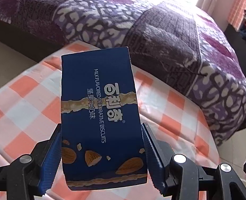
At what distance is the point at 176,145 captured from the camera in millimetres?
347

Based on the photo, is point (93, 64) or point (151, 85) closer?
point (93, 64)

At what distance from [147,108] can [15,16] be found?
0.70 m

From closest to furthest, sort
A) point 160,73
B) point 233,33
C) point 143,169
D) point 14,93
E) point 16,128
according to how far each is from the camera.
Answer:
point 143,169 < point 16,128 < point 14,93 < point 160,73 < point 233,33

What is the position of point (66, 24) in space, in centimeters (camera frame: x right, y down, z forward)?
(-20.1, -27.2, 52.2)

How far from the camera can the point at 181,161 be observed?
0.08 metres

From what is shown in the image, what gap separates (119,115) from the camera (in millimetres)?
106

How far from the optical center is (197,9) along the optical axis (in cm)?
137.1

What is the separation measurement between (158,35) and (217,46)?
373 millimetres

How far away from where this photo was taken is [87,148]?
9.8 cm

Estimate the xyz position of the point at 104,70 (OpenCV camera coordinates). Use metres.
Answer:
(-0.013, -0.021, 0.117)

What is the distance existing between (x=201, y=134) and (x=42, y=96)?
412mm

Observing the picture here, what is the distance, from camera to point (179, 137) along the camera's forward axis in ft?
1.19

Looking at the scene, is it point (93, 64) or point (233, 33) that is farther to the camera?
point (233, 33)

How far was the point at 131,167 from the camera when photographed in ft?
0.32

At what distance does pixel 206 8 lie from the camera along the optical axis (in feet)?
5.91

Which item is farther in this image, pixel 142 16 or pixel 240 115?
pixel 142 16

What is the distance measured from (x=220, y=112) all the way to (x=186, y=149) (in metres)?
0.25

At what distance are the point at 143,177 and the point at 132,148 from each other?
0.89 inches

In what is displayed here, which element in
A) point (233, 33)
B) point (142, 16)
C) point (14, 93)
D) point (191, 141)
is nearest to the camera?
point (14, 93)

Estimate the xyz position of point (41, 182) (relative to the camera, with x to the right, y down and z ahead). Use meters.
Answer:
(-0.036, 0.040, 0.062)

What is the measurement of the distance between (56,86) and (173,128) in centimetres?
29.1

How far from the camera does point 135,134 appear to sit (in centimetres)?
10.3
